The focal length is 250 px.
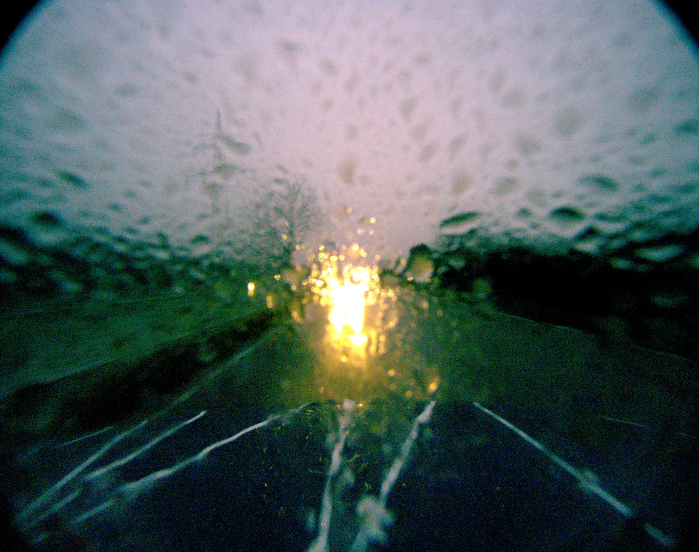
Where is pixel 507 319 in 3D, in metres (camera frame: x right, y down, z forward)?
(5.49, 1.42, 8.58)

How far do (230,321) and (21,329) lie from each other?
2300cm

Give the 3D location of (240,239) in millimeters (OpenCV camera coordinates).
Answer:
(-9851, -3476, 21834)

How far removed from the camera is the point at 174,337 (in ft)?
66.5

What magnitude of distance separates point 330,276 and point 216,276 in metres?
25.9

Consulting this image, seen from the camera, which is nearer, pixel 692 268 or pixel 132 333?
pixel 692 268

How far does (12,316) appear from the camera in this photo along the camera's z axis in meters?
36.5

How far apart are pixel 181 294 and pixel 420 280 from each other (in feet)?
248

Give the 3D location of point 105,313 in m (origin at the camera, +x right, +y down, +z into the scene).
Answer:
(-38.48, 5.39, 38.44)

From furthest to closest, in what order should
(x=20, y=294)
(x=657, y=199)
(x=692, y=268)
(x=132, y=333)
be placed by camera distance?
1. (x=20, y=294)
2. (x=657, y=199)
3. (x=132, y=333)
4. (x=692, y=268)

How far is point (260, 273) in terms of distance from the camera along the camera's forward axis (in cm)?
2316

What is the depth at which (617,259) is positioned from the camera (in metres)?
11.0

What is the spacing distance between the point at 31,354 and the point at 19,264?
10387cm

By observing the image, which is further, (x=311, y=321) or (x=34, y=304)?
(x=34, y=304)

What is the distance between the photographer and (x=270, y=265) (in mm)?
29933

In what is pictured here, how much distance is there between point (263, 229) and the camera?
2577 cm

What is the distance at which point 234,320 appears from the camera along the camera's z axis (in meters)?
27.3

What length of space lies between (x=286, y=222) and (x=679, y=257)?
90.4ft

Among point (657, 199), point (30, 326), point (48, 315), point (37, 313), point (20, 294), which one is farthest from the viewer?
point (20, 294)

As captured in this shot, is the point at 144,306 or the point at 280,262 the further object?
the point at 144,306

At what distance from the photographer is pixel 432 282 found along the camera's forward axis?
3013 centimetres

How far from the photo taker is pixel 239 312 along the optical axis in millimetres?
34453

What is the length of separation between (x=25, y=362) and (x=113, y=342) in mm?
4670
